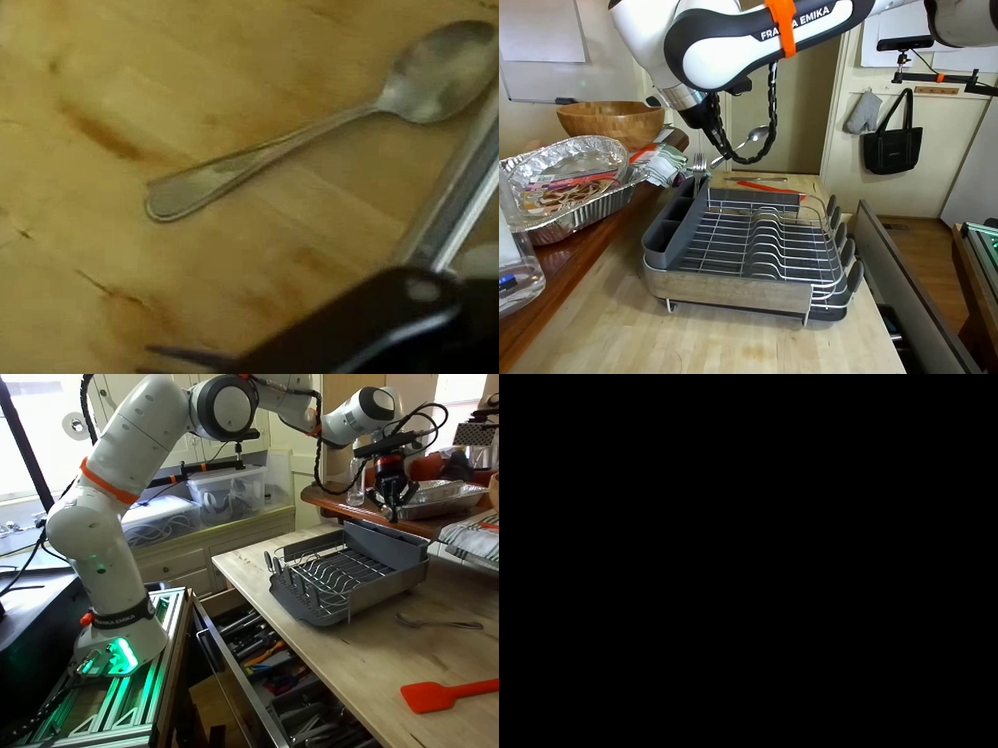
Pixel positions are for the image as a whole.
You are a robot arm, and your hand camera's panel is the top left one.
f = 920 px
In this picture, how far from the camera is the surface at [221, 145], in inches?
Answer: Looks like 18.1 in.
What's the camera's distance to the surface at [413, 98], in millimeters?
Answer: It's roughly 411 mm from the lens.
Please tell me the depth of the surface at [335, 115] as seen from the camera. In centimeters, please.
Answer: Roughly 42.9 cm from the viewpoint.
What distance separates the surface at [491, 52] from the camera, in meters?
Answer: Close to 0.387 m.
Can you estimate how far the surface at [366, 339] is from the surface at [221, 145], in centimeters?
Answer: Around 35.2 cm, point to point.
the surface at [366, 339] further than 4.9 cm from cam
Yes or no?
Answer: Yes
